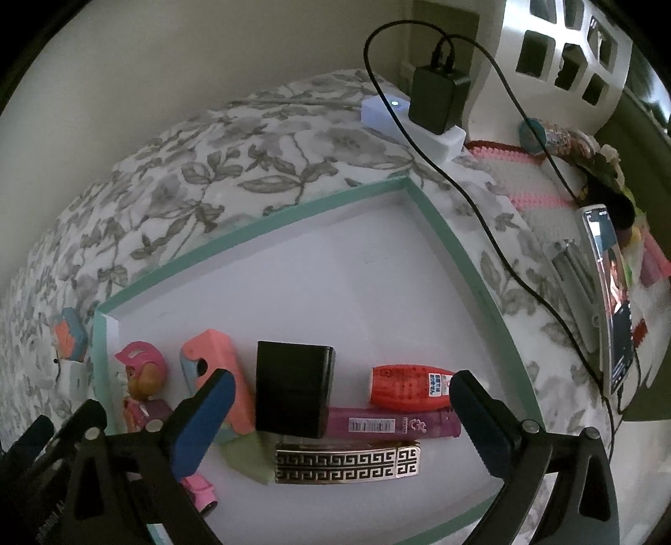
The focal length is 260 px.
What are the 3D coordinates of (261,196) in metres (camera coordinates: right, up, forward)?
(-0.073, 0.092, 0.220)

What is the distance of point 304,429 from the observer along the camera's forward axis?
0.402 ft

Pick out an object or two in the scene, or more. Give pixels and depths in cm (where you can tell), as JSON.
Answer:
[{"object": "pink-and-blue toy block", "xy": [233, 378]}, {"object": "purple tube", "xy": [389, 424], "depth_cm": 13.4}, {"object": "phone", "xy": [609, 294]}, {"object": "black box", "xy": [294, 390], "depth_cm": 12.7}, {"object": "black charger", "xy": [433, 99], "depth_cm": 17.2}, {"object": "red tube", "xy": [408, 386], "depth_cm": 13.3}]

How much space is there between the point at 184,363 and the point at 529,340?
24.8cm

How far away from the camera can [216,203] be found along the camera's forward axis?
0.221 m

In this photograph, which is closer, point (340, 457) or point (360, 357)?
point (340, 457)

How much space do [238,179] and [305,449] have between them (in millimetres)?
244

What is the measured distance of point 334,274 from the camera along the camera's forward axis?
18.2 centimetres

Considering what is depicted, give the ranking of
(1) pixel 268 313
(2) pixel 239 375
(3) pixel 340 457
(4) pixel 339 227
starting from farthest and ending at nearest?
(4) pixel 339 227 → (1) pixel 268 313 → (2) pixel 239 375 → (3) pixel 340 457

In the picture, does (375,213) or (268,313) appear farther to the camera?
(375,213)

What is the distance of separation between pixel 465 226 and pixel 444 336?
101 millimetres

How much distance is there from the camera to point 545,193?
0.229m

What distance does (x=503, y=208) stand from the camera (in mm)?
204

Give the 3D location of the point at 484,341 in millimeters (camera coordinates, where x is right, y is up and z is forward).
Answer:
(100, -32, 157)

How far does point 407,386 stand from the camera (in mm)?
133

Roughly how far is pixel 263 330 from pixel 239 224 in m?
0.101

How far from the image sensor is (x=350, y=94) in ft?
0.951

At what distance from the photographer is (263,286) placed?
181 mm
